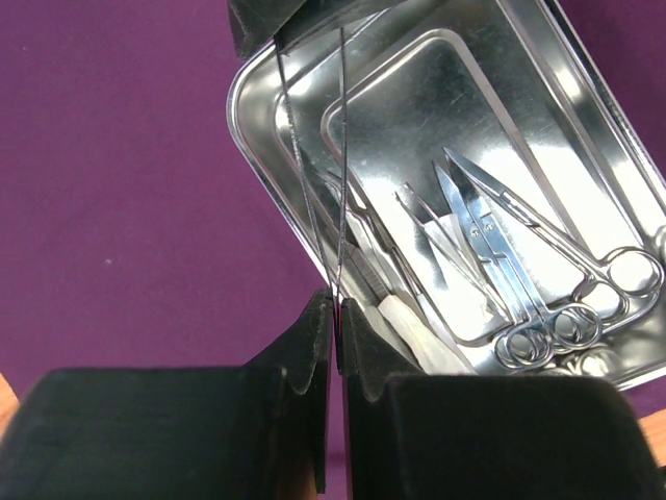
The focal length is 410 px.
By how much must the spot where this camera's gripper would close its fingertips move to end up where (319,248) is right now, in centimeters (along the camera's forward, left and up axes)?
(8.7, 1.1, 2.2)

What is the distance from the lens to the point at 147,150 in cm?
28.3

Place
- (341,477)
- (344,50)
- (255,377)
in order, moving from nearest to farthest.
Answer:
1. (255,377)
2. (344,50)
3. (341,477)

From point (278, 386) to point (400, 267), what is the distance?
0.217 metres

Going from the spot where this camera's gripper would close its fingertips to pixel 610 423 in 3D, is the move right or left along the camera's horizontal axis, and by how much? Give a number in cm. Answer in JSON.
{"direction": "right", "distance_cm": 2.2}

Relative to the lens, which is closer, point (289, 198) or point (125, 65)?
point (289, 198)

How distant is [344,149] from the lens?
0.248 meters

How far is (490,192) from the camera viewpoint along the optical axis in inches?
9.11

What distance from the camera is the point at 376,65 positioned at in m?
0.234

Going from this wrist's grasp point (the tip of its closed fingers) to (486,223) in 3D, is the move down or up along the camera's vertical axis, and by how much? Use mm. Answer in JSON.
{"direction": "up", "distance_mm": 36}

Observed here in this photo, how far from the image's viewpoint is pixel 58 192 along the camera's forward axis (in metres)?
0.309

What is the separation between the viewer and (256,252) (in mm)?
278

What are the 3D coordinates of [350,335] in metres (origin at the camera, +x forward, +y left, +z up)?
(0.103, -0.003, -0.021)

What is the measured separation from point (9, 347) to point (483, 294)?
1.303ft

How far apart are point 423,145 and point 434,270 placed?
75 millimetres

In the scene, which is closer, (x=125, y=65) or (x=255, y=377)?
(x=255, y=377)

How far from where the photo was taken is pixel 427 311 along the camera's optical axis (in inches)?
10.03

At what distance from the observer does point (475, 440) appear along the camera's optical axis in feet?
0.102

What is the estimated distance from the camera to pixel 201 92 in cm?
26.4

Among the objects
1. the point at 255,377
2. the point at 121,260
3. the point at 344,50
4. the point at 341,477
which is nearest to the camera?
the point at 255,377

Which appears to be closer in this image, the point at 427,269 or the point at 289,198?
the point at 289,198

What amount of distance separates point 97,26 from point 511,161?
28.5 centimetres

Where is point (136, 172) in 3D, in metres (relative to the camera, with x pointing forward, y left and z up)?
(0.288, 0.145, 0.058)

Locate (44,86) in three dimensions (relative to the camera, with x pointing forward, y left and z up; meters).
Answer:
(0.294, 0.216, 0.122)

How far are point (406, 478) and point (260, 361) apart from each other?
5.7 cm

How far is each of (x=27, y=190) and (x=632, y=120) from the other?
412 mm

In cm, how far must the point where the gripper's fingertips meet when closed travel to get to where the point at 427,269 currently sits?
11.5
